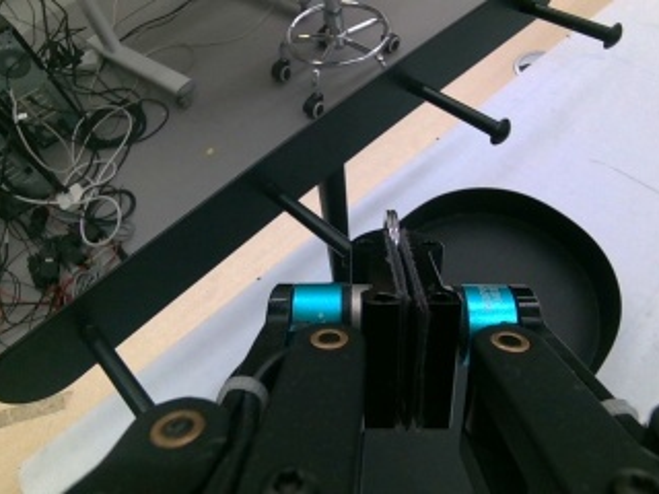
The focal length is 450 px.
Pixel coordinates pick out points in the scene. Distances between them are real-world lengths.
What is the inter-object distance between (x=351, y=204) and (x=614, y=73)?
290 millimetres

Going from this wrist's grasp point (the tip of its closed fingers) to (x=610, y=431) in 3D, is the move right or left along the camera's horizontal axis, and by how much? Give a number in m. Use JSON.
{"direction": "right", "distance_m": 0.019}

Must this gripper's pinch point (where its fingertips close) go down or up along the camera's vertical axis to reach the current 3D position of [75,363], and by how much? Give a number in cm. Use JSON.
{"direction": "down", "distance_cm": 2.5}

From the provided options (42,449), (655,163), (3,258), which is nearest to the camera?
(42,449)

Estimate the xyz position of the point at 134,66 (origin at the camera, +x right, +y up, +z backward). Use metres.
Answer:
(-0.643, 0.598, -1.505)

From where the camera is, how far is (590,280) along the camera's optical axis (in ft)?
0.99

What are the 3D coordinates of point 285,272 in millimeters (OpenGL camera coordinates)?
(-33, -19, -341)

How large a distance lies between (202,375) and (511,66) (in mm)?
424

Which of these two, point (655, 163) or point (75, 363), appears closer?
point (75, 363)

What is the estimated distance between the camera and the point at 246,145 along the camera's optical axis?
1.34 m

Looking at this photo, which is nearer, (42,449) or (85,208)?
(42,449)

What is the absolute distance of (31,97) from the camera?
1307 mm

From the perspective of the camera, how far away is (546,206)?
309mm

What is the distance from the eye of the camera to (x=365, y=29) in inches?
58.53

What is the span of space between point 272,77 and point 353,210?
1.25m

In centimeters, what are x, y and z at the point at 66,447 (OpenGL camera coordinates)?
(-16.6, -12.7, -29.0)

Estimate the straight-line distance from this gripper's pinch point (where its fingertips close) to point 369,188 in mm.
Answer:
283

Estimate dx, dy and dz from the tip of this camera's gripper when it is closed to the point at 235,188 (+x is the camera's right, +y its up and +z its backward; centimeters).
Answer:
(-4.3, 2.5, -2.2)

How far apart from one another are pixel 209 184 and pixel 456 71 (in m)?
1.18

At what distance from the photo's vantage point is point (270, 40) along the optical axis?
1.60 meters

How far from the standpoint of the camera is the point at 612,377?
0.27 m

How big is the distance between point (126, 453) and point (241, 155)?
1.32 metres

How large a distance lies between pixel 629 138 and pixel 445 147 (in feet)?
0.52

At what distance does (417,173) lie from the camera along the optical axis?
37.6 cm

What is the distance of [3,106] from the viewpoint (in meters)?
1.24

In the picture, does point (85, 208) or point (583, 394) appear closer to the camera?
point (583, 394)

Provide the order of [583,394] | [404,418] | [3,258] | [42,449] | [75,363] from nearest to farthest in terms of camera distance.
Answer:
[583,394], [404,418], [75,363], [42,449], [3,258]
